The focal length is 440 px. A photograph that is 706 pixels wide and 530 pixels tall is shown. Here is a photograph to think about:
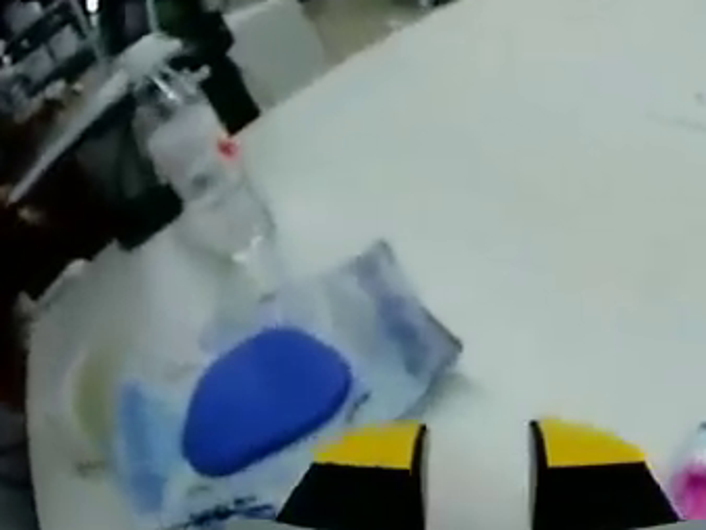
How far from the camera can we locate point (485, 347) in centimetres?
19.9

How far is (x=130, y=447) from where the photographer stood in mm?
216

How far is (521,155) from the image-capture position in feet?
0.928

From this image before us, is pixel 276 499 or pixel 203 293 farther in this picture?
pixel 203 293

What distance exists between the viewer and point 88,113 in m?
0.421

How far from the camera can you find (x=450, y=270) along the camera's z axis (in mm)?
242

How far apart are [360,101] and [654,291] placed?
0.371m

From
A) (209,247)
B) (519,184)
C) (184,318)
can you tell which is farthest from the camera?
(209,247)

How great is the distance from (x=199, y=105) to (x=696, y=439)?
31.8cm

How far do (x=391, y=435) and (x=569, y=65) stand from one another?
1.262ft

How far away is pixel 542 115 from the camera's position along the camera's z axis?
305mm

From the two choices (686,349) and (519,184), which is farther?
(519,184)

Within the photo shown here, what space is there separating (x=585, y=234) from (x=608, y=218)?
1.8cm

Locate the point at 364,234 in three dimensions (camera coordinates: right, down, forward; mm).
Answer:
(8, -20, 295)

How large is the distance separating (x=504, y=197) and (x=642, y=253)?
0.097 m

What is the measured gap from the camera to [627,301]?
6.97 inches

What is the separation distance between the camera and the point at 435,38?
1.726 feet

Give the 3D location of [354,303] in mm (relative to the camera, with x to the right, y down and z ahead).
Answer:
(0, 20, 231)

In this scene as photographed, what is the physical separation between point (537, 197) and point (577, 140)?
0.064 metres

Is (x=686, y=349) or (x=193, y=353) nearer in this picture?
(x=686, y=349)

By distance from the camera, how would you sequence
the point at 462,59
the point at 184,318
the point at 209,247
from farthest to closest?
the point at 462,59 > the point at 209,247 > the point at 184,318

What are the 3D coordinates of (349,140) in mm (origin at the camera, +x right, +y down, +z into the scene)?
(-5, -114, 402)

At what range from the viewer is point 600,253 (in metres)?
0.202
